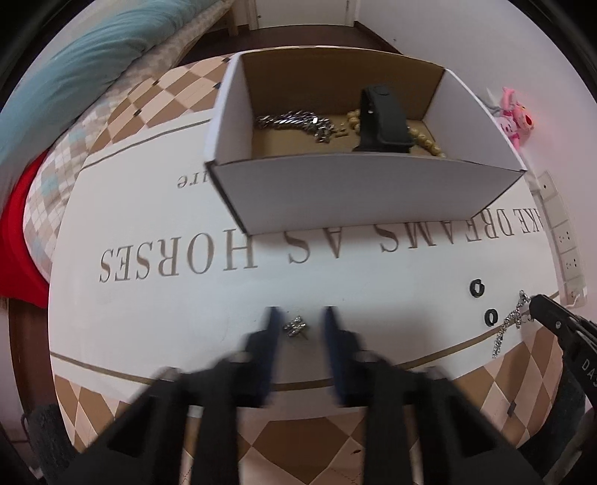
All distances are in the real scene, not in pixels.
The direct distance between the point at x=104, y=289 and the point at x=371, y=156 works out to 21 cm.
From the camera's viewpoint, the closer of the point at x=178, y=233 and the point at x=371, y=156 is the point at x=371, y=156.
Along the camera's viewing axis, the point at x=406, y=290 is 13 cm out.
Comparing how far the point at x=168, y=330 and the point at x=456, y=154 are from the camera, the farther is the point at x=456, y=154.
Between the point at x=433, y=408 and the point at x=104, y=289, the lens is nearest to the point at x=433, y=408.
